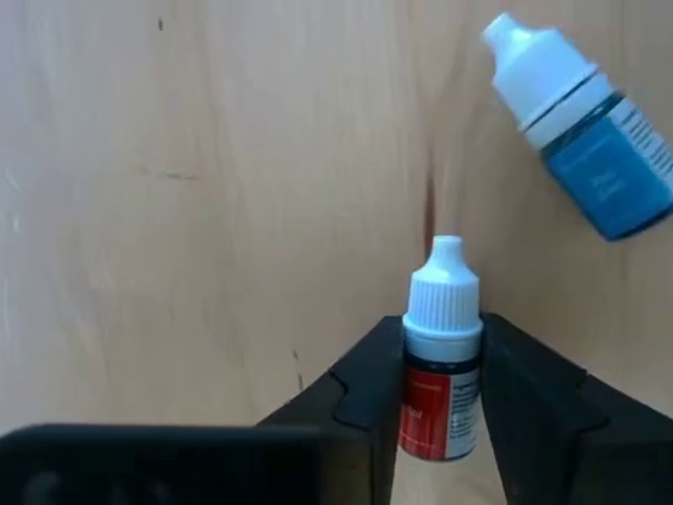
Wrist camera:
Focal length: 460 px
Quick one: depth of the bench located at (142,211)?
0.128 meters.
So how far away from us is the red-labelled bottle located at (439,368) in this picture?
0.091 meters.
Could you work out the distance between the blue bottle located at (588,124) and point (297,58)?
0.068 meters.
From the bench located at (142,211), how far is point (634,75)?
0.125 meters.
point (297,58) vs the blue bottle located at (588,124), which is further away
Point (297,58).
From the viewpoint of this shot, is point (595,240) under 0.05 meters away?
No.
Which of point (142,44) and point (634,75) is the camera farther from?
Point (142,44).
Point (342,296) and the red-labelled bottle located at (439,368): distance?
0.034 meters.
